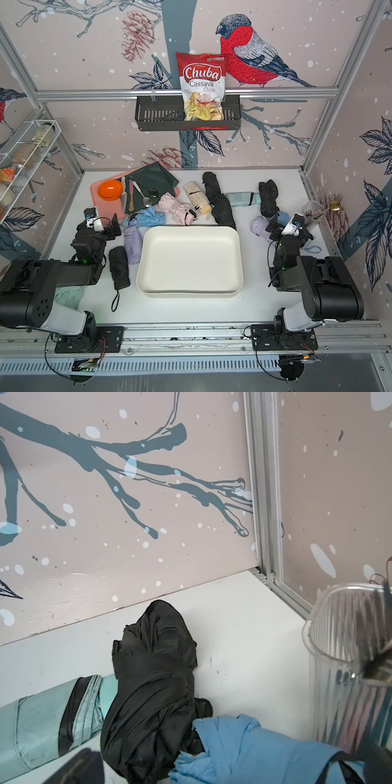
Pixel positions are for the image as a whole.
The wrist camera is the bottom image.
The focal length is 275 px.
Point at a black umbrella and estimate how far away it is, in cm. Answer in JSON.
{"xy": [152, 693], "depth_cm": 21.3}
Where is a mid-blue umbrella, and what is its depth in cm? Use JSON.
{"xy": [262, 769], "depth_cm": 16.8}
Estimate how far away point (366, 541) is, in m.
0.34
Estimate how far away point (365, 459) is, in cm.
30.1
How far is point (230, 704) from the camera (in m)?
0.27
